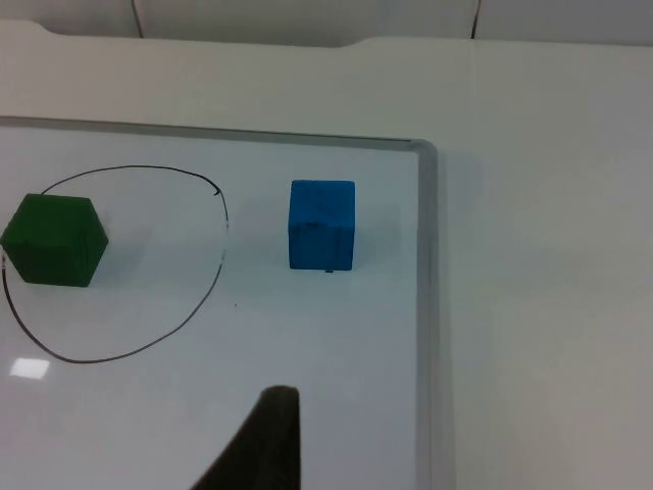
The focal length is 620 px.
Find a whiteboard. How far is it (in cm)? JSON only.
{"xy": [141, 421], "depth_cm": 41.0}
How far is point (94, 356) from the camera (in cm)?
44.3
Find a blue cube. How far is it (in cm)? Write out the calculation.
Position in the image: (322, 204)
Edges: (321, 181), (321, 268)
Size in pixels = 268 - 181 = 87 px
Real size ~ 6.8 cm
Distance from the camera = focal length * real size / size in pixels = 620 * 6.8 / 87 = 48.5 cm
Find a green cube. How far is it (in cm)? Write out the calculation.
Position in the image: (53, 240)
Edges: (50, 284), (57, 197)
Size in pixels = sqrt((57 - 50)**2 + (284 - 197)**2) = 87 px
Real size ~ 6.7 cm
Distance from the camera = focal length * real size / size in pixels = 620 * 6.7 / 87 = 47.7 cm
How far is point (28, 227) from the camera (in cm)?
45.2
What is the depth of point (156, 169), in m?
0.57
